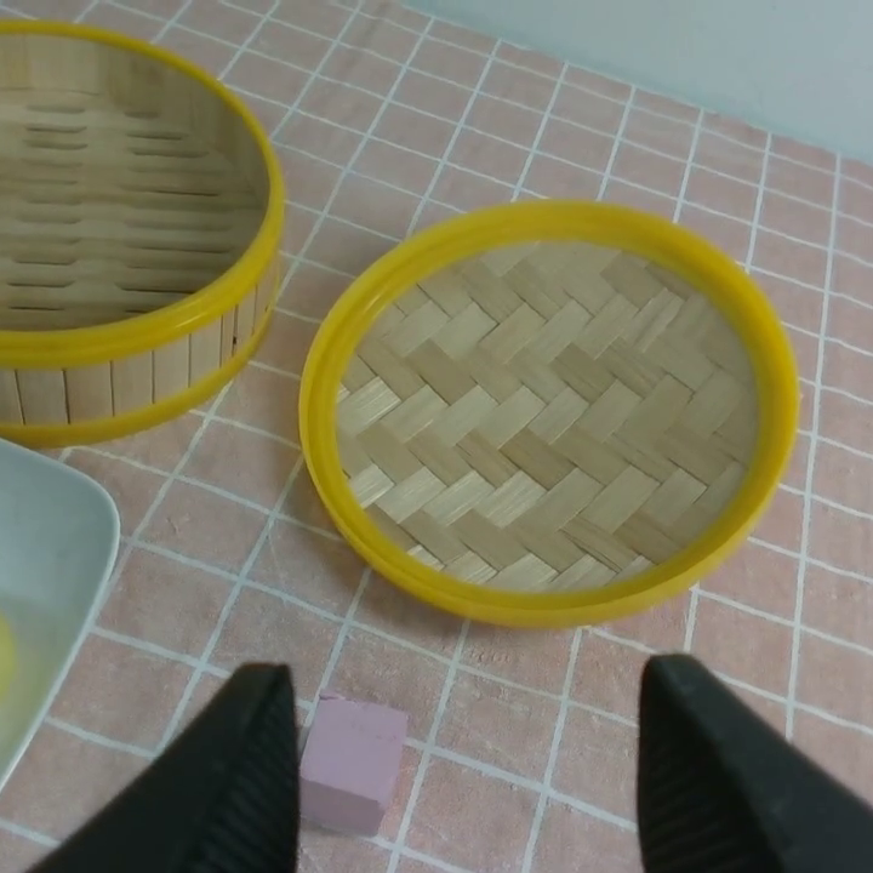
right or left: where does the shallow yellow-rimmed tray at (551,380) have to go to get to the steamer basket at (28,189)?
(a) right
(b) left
(b)
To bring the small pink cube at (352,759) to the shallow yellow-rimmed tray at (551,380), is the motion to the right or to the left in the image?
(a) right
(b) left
(a)
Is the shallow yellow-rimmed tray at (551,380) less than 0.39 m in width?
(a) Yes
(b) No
(a)
